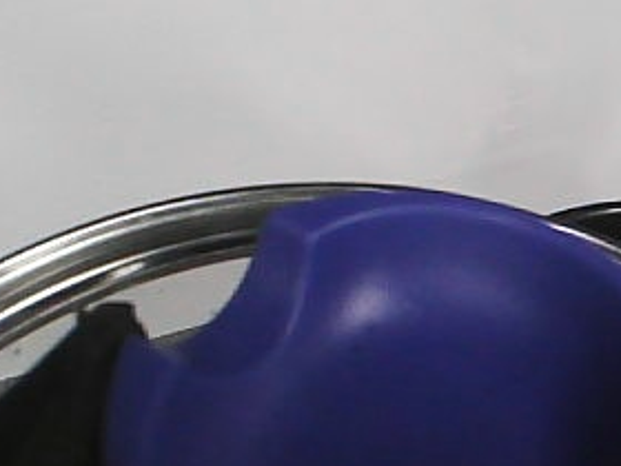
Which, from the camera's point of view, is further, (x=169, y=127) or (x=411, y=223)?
(x=169, y=127)

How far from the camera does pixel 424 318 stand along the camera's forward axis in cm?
12.3

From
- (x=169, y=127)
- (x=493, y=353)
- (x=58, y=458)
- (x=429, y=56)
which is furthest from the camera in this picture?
(x=429, y=56)

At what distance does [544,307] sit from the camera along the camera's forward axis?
0.404ft

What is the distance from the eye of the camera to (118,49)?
1.525ft

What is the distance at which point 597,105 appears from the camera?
59.6 cm

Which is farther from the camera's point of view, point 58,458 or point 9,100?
point 9,100

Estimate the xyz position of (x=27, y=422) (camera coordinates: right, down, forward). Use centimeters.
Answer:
(-2.3, 1.5, 9.5)

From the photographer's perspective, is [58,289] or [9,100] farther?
[9,100]

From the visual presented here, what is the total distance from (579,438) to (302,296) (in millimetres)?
32

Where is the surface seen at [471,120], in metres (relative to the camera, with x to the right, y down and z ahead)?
(0.084, -0.058, 0.565)

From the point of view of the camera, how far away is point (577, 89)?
58.4 centimetres

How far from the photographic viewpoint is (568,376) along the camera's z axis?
11.8cm

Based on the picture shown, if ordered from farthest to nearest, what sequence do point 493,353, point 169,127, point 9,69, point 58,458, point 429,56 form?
point 429,56
point 169,127
point 9,69
point 493,353
point 58,458

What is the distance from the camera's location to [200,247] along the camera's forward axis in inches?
7.63

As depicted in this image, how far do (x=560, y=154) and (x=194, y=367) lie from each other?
0.516m

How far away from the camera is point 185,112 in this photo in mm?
493

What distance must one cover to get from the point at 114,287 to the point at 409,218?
0.080 metres

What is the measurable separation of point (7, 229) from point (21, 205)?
0.041ft

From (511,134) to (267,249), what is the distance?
0.471 m

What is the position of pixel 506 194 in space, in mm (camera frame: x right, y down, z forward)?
(109, -21, 602)

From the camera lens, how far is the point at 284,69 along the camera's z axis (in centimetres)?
50.3
